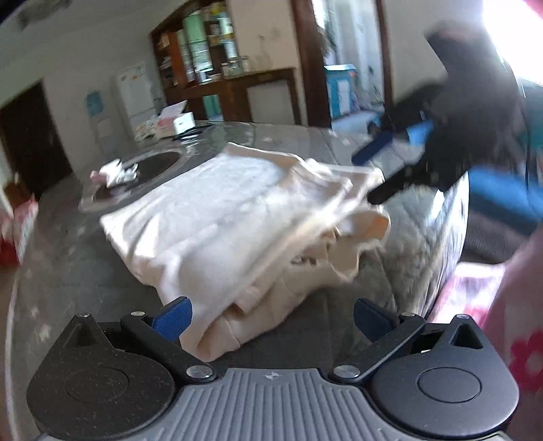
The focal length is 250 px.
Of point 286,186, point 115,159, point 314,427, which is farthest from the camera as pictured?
point 115,159

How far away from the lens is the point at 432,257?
193 millimetres

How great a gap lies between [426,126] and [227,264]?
23.9 centimetres

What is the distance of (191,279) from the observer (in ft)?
0.65

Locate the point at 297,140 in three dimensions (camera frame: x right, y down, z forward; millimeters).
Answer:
(48, -192, 472)

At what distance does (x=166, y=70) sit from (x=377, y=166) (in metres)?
4.64

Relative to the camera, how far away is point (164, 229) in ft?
0.94

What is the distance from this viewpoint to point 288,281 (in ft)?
0.60

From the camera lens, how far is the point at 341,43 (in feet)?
9.78

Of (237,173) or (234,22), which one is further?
(234,22)

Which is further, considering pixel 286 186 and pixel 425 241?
pixel 286 186

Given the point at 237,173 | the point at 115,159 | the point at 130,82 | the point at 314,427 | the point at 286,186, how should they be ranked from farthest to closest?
the point at 130,82
the point at 115,159
the point at 237,173
the point at 286,186
the point at 314,427

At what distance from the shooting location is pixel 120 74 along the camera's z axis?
2732mm

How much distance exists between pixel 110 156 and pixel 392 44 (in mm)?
1899

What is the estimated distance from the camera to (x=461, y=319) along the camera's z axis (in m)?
0.08

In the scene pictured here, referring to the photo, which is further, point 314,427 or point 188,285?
point 188,285

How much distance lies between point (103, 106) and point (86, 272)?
4424mm

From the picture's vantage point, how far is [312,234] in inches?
8.45

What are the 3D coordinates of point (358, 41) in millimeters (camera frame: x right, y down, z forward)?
(1328, -3069, 2881)

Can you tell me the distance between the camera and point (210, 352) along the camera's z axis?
0.16m

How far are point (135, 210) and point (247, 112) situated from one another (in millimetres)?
2801

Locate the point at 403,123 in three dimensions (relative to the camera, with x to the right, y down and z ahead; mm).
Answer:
(137, -121, 221)

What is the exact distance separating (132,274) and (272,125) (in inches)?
20.05
